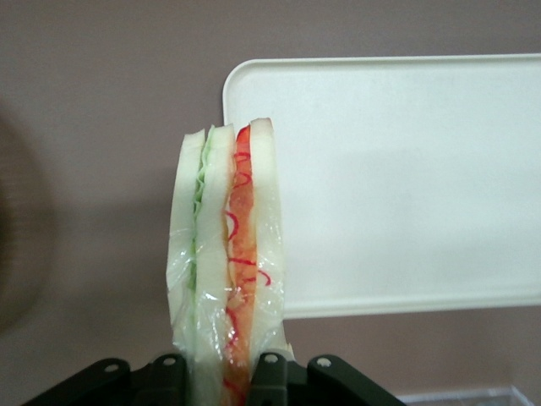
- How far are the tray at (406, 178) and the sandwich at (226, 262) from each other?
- I get 27.3 cm.
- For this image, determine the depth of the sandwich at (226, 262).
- Roughly 13.4 cm.
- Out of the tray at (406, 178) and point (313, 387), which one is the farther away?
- The tray at (406, 178) is deeper.
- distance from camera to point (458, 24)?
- Somewhere near 32.6 cm.
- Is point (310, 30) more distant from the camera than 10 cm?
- yes
